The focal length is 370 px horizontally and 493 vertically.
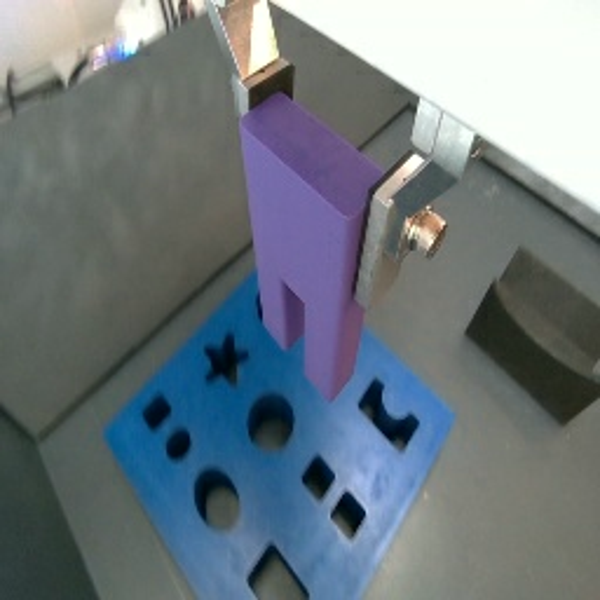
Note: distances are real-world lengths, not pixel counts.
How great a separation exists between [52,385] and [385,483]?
0.336 metres

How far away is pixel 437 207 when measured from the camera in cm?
52.1

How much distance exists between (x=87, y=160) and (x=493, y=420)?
0.471 meters

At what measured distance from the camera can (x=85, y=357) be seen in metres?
0.389

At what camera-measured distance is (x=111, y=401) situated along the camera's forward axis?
0.393 meters

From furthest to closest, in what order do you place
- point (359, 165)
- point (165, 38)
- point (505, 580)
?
1. point (165, 38)
2. point (505, 580)
3. point (359, 165)

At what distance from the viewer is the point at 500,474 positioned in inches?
14.16

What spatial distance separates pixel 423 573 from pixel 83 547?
12.10 inches

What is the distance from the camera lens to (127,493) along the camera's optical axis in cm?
35.2

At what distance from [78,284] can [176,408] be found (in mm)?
154

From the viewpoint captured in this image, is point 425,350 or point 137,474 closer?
point 137,474

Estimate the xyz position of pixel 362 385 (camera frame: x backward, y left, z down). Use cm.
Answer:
(-34.7, -6.5, 5.9)

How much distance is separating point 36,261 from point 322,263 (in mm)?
351

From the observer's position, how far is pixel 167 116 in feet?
1.365

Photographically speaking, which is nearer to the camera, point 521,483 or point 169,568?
point 169,568

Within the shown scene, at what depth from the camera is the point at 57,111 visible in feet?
1.186

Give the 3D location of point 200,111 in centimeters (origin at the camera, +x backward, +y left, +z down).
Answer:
(-43.5, 11.0, -17.1)

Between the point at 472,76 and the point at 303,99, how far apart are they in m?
0.476

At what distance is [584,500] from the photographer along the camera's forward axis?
0.350 meters

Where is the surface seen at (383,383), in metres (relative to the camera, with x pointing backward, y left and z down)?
(-0.348, -0.086, 0.057)

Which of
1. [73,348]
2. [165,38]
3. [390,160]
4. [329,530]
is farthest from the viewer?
[390,160]

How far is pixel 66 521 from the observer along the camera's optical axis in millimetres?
339

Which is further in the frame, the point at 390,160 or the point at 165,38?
the point at 390,160
